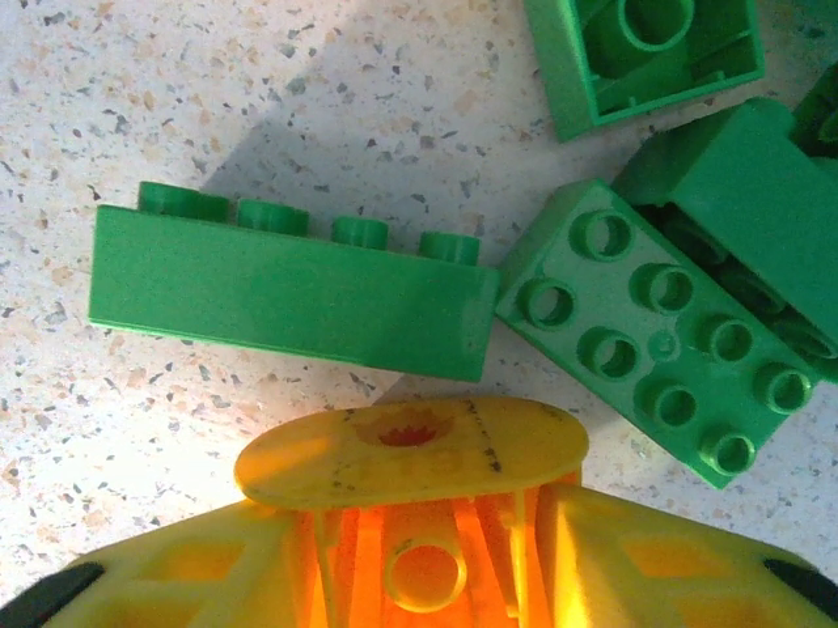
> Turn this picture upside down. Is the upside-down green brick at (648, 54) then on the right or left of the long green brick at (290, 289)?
left
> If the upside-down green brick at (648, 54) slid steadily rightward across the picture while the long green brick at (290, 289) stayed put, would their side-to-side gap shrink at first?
no
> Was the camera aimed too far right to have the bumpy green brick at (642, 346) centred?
no
